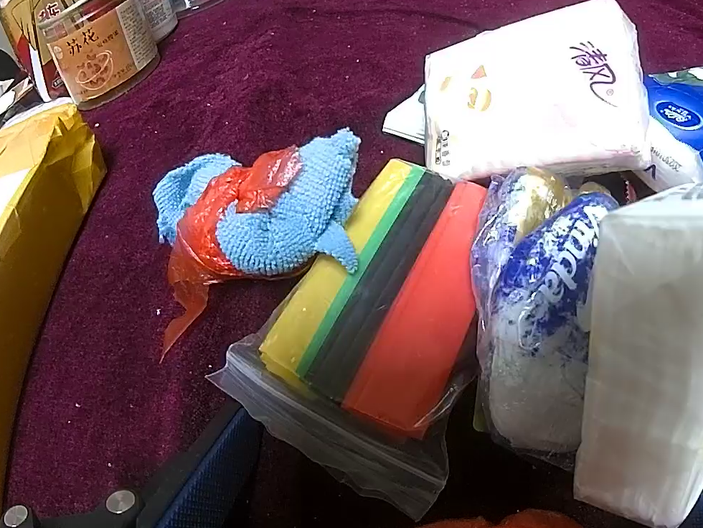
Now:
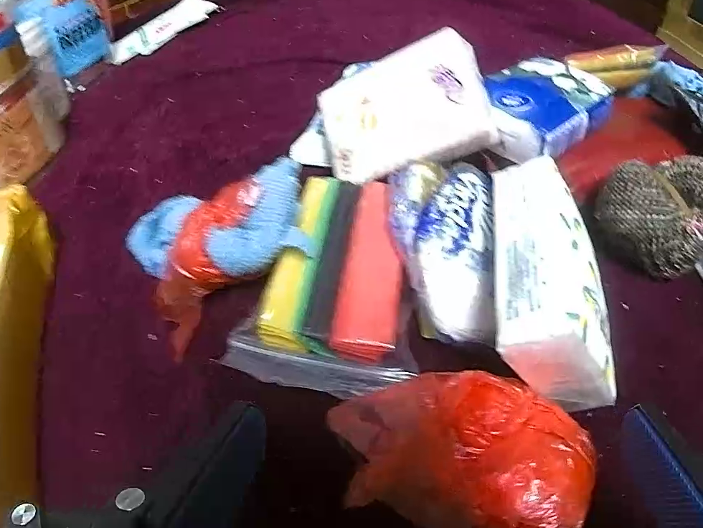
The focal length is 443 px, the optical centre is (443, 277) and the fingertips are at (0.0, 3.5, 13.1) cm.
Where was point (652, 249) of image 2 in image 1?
out of view
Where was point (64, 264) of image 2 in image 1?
[104, 197]
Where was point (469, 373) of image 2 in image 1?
out of view
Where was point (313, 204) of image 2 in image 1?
[381, 196]
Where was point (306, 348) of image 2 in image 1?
[312, 396]
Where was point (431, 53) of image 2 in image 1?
[581, 25]
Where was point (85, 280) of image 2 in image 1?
[117, 221]
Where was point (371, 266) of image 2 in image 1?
[430, 306]
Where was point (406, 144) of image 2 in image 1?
[520, 143]
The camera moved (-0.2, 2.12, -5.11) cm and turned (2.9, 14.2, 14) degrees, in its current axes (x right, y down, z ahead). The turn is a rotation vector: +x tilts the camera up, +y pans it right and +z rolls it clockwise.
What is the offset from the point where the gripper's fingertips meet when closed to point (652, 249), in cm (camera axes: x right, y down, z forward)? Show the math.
Match in image 1: out of view, so can't triangulate
Estimated depth ~ 16.9 cm
Right of the camera ~ 8.7 cm
Down from the camera ~ -1.2 cm
Offset = (right, down, depth) - fingertips = (8.7, -1.2, 16.9) - (0.0, 3.5, 13.1) = (8.7, -4.7, 3.8) cm
Between the fingers? no
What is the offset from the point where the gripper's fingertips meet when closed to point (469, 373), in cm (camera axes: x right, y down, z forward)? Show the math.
Match in image 1: out of view, so can't triangulate
Estimated depth ~ 11.1 cm
Right of the camera = (x - centre x) * depth / focal length = (469 - 443) * 11.1 / 443 = 0.7 cm
Down from the camera = (y - centre y) * depth / focal length = (373 - 277) * 11.1 / 443 = 2.4 cm
Offset = (right, down, depth) - fingertips = (0.7, 2.4, 11.1) - (0.0, 3.5, 13.1) = (0.7, -1.1, -2.0) cm
Between the fingers? maybe
